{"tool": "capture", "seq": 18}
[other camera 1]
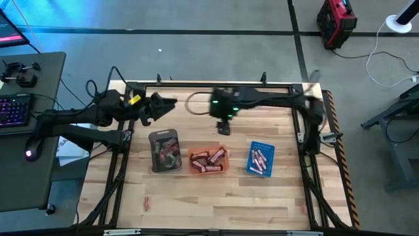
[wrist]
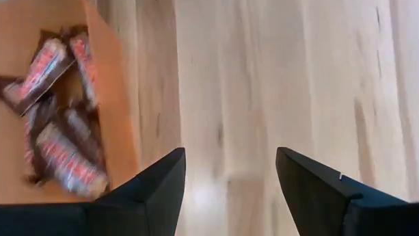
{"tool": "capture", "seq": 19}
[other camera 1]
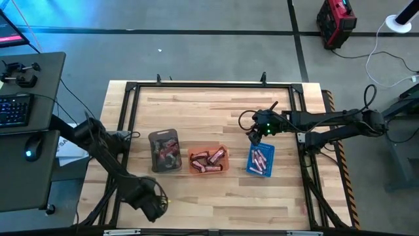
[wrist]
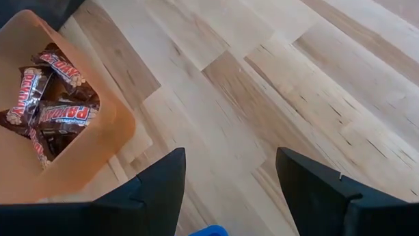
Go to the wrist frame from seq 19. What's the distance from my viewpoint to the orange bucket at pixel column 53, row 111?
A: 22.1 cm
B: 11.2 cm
A
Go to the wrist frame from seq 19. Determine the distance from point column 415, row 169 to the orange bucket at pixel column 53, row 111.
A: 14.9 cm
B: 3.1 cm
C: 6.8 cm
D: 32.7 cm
D
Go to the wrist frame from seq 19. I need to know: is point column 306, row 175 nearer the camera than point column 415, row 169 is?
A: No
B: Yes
B
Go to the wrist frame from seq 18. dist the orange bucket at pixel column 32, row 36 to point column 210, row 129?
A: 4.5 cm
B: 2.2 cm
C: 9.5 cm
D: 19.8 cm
D
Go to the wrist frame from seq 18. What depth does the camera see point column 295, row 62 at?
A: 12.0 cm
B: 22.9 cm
B
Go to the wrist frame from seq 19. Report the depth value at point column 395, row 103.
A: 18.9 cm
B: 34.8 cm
A
